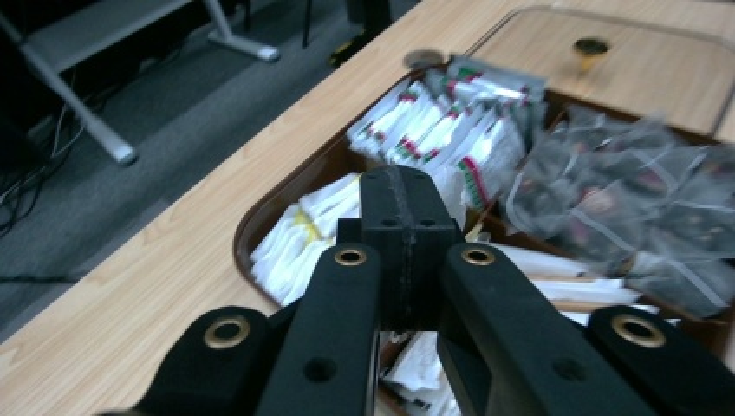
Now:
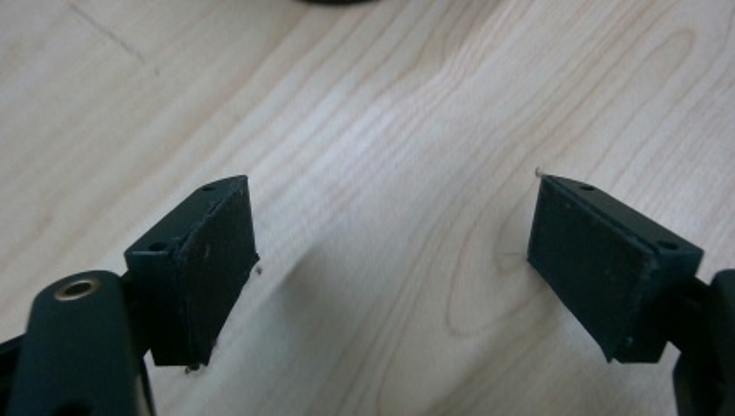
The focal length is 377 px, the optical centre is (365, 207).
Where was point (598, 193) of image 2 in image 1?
on the gripper
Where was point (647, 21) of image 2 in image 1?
out of view
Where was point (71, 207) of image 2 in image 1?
out of view
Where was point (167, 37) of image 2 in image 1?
out of view
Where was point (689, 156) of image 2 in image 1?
out of view
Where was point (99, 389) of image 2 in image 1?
on the gripper
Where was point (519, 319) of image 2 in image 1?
out of view
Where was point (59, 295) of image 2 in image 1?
on the gripper
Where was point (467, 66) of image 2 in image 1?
out of view
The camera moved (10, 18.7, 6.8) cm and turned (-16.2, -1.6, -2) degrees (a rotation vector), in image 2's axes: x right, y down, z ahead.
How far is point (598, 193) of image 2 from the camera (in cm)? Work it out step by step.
Same point in image 1: it moves with the camera, so can't triangulate
Depth ≈ 8.1 cm
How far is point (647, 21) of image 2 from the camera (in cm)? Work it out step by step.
Same point in image 1: out of view, so can't triangulate
Depth ≈ 12.7 cm
